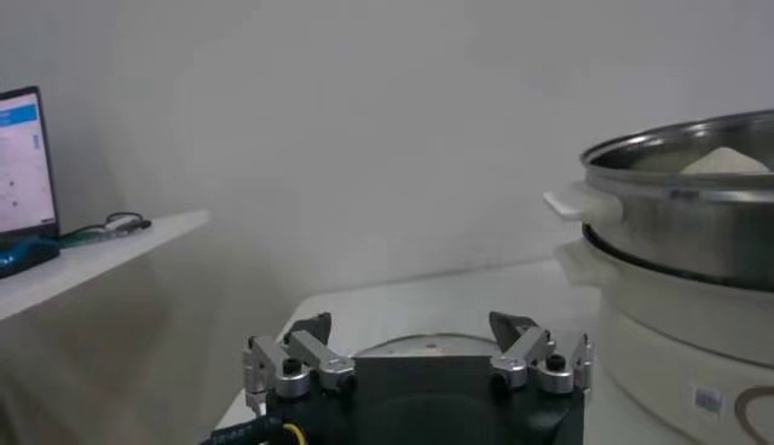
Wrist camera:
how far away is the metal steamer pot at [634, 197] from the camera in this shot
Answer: 28.9 cm
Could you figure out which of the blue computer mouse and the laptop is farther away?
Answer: the laptop
